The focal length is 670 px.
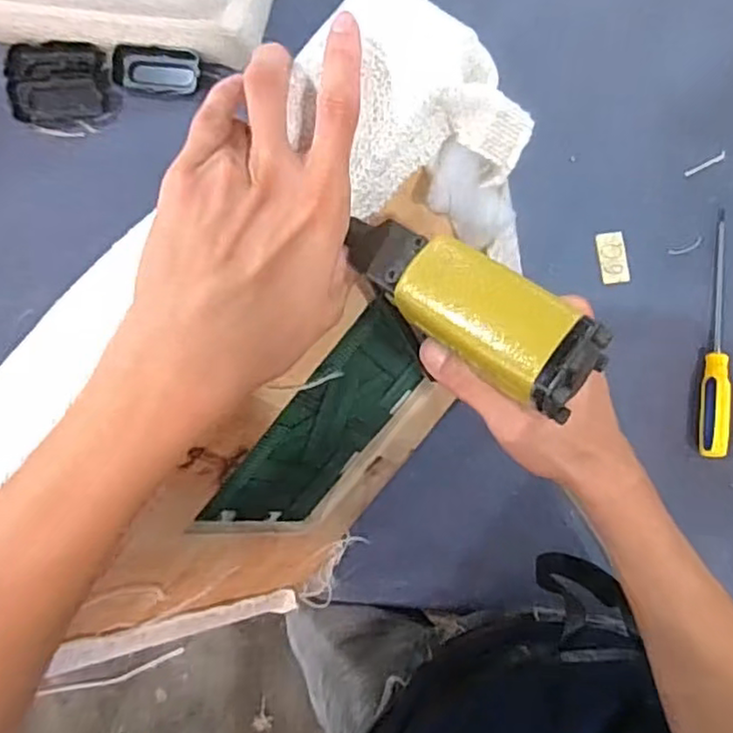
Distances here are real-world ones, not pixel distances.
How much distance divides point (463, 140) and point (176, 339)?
6.94 inches

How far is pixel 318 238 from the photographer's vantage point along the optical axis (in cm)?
31.1

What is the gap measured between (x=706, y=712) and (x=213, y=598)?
0.361 meters

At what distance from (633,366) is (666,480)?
0.442 feet

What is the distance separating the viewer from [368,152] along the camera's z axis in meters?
0.333

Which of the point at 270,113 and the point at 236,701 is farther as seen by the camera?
the point at 236,701

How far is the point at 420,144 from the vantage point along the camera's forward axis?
347 mm

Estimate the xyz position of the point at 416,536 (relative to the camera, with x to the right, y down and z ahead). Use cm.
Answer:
(6.3, 18.8, 74.2)

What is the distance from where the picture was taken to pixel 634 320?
74.3 centimetres

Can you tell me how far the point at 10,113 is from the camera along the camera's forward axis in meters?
0.975

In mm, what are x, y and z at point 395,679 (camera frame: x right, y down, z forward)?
(33, 288, 619)

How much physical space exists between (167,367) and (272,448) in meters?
0.233

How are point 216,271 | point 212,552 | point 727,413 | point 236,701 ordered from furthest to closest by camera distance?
point 236,701 → point 727,413 → point 212,552 → point 216,271

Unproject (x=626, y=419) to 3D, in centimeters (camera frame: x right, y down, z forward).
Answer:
(30.1, 6.0, 72.5)

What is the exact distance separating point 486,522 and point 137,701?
123.8cm

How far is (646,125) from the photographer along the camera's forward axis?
0.807m

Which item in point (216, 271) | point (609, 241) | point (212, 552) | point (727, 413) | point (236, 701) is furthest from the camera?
point (236, 701)

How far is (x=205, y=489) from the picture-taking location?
42.6 cm

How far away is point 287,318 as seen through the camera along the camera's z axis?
11.96 inches

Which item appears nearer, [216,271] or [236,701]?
[216,271]

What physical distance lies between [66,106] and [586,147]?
676mm

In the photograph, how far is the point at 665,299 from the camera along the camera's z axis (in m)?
0.741

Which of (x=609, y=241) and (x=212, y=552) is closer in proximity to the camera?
(x=212, y=552)
